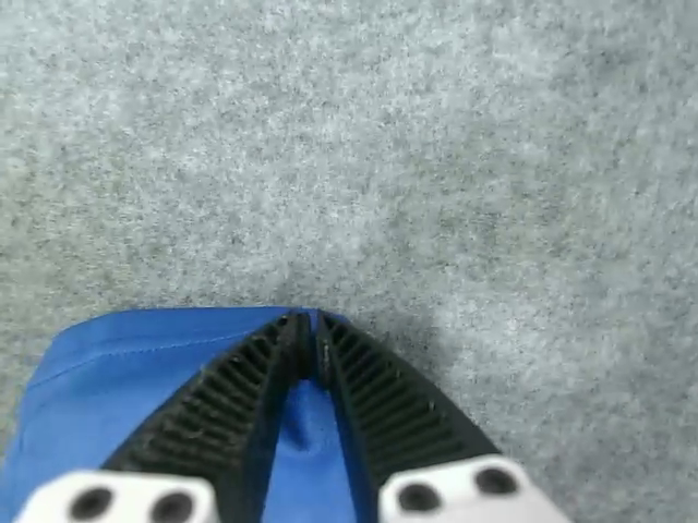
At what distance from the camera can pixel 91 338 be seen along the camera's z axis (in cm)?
14.8

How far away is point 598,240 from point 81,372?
15.4 centimetres

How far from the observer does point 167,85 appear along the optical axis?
145 millimetres

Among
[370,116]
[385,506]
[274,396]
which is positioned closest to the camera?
[385,506]

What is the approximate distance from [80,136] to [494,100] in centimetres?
12.3

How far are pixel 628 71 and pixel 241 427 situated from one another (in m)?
0.132

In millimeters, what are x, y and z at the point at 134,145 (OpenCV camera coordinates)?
(-63, -33, 150)

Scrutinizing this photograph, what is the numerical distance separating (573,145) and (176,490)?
0.422ft

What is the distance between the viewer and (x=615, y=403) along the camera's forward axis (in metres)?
0.156

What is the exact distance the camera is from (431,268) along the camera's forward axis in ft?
0.496

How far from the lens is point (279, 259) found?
15.4cm

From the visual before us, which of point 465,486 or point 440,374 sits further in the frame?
point 440,374

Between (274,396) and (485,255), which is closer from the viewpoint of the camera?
(274,396)

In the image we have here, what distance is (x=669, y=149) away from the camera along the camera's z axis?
13.8 cm

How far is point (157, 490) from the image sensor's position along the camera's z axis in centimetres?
7.4

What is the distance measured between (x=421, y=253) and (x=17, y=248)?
129mm

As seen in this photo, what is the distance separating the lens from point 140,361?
141mm

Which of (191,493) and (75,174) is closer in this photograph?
(191,493)

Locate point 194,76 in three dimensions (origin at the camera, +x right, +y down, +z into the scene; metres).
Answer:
(-0.043, -0.052, 0.144)

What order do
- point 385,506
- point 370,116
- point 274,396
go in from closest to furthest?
1. point 385,506
2. point 274,396
3. point 370,116

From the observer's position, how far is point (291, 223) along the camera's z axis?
15.1 centimetres

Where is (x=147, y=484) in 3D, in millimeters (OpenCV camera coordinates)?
(-29, 35, 75)
